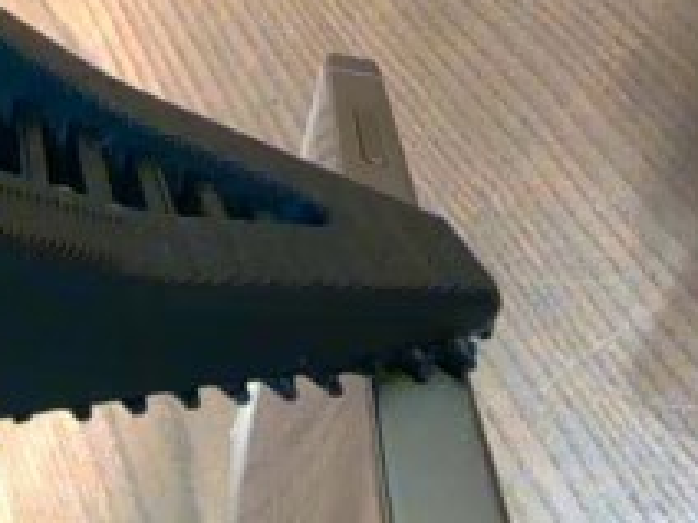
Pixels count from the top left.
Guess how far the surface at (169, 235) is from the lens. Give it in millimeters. Around 85mm.
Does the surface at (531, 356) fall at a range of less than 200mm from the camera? no
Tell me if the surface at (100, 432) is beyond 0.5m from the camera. no
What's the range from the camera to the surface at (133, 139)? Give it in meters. The surface at (133, 139) sits about 0.098m away.
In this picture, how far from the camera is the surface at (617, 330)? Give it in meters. Its depth is about 0.235m.
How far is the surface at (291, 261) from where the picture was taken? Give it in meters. 0.089m or so.
